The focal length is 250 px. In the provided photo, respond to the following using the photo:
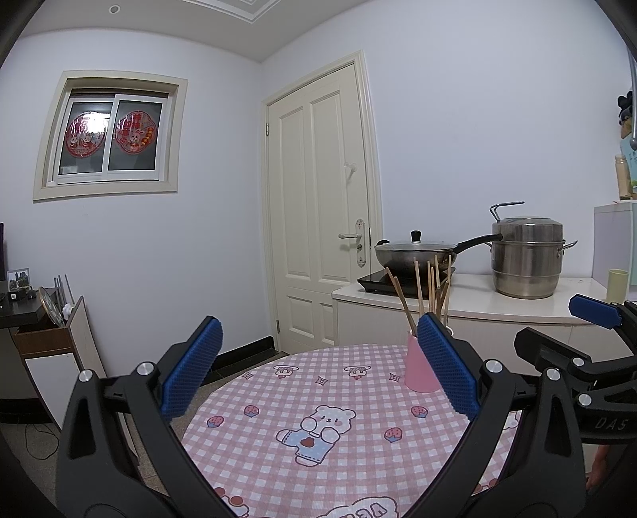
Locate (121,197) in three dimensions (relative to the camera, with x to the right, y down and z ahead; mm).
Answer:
(-1201, -295, 1101)

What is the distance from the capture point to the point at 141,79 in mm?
1039

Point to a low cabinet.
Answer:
(52,343)

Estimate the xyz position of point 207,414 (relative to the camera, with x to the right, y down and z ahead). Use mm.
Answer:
(-188, 280, 307)

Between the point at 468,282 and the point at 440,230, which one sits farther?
the point at 440,230

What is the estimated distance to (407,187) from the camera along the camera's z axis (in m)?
1.12

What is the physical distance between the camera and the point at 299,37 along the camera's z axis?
1478 mm

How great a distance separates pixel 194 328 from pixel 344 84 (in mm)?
1858

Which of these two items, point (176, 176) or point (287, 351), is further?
point (287, 351)

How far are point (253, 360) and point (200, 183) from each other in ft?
4.47

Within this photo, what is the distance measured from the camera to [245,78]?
168.3cm

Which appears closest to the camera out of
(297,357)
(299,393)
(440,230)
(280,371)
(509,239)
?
(299,393)

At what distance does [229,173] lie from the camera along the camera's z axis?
1.66m

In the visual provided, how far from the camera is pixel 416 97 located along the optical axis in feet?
3.32

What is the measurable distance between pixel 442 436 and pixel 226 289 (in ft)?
5.43

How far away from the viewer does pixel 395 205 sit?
1173mm

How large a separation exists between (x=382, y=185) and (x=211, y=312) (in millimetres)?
1379

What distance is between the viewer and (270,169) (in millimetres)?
1775

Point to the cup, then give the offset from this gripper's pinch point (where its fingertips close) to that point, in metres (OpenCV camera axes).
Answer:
(418,369), offset (0.168, 0.175, 0.229)

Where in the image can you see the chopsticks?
[432, 289]
